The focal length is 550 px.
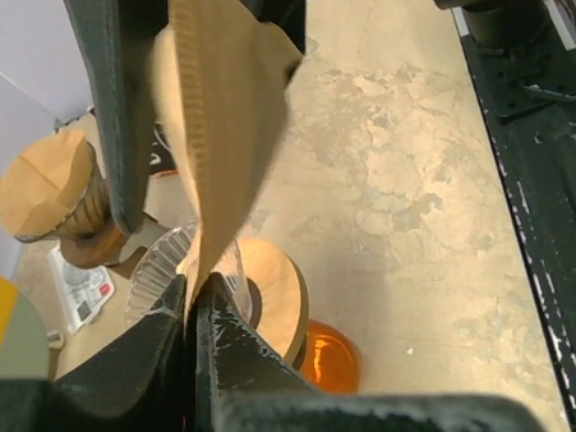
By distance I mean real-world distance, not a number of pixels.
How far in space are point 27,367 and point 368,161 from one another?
0.449 meters

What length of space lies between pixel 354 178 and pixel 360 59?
0.561 feet

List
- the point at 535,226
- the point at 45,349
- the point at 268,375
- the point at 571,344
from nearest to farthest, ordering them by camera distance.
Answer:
the point at 268,375 → the point at 571,344 → the point at 535,226 → the point at 45,349

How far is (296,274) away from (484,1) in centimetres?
29.1

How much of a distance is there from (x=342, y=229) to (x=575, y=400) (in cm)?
23.8

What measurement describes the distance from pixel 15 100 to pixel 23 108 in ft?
0.065

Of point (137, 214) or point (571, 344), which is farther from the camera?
point (571, 344)

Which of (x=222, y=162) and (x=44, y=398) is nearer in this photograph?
(x=44, y=398)

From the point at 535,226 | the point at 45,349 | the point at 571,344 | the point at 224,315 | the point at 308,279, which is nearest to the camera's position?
the point at 224,315

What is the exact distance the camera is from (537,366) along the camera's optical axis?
408 millimetres

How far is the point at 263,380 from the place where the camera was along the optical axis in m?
0.082

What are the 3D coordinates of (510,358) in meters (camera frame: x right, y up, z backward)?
(0.159, -0.102, -0.419)

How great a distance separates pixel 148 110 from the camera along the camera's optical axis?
0.504 ft

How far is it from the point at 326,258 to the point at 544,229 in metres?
0.190

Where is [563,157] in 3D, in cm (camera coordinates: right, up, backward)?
(22.2, 4.8, -46.7)

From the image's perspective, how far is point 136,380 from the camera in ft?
0.258

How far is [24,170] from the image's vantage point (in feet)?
1.599

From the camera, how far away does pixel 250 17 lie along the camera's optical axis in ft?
0.434

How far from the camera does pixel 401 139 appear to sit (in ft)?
1.859

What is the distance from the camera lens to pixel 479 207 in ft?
1.604

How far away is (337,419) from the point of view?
0.033 m

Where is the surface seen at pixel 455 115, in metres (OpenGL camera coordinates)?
(0.161, 0.098, -0.550)

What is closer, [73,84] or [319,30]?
[319,30]
